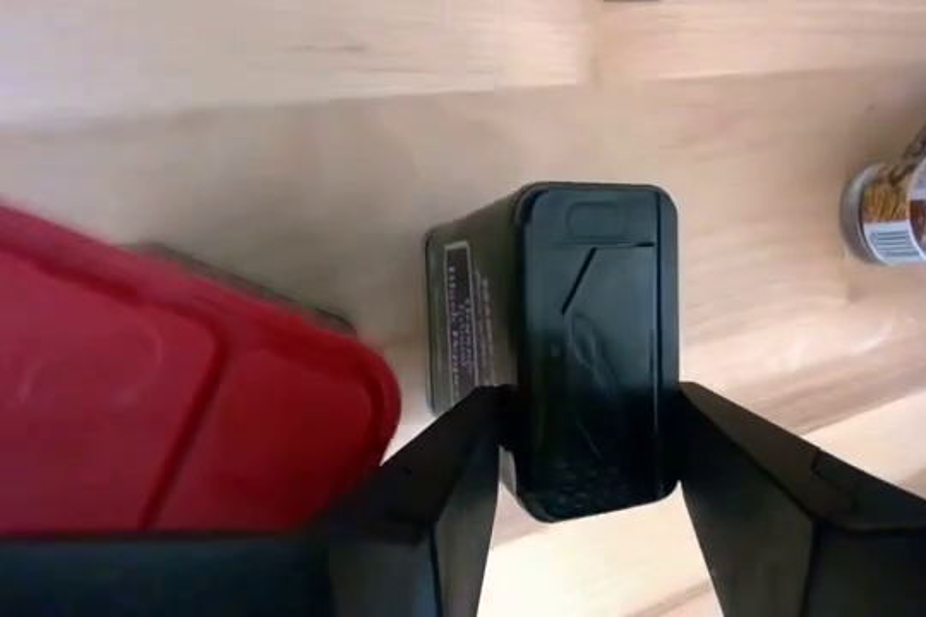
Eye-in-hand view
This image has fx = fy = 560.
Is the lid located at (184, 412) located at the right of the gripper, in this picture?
no
